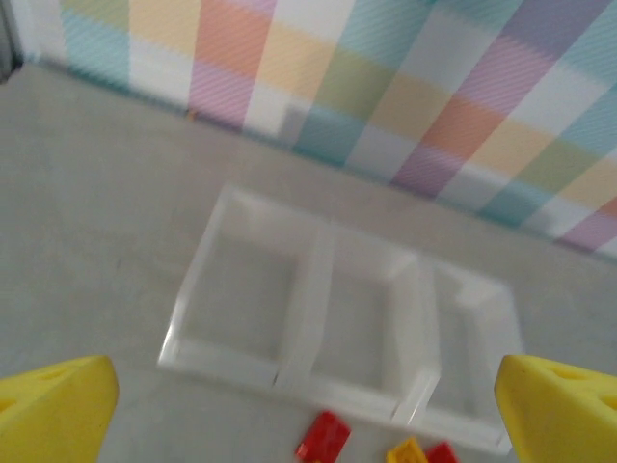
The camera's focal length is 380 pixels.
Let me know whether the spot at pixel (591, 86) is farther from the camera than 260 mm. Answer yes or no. Yes.
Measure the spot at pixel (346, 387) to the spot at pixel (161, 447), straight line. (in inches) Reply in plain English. Straight-line distance, the spot at pixel (346, 387) to the spot at pixel (161, 447): 6.7 in.
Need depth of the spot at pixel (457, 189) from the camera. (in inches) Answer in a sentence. The distance from the camera to the spot at pixel (457, 189) is 25.5 in.
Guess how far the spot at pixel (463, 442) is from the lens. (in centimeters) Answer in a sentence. From where the picture was taken, the spot at pixel (463, 442) is about 38.1 cm away.
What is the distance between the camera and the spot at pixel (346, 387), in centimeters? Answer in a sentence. The range from the camera to the spot at pixel (346, 387) is 35.6 cm.
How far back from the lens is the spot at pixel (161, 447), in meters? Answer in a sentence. The spot at pixel (161, 447) sits 0.319 m from the camera.
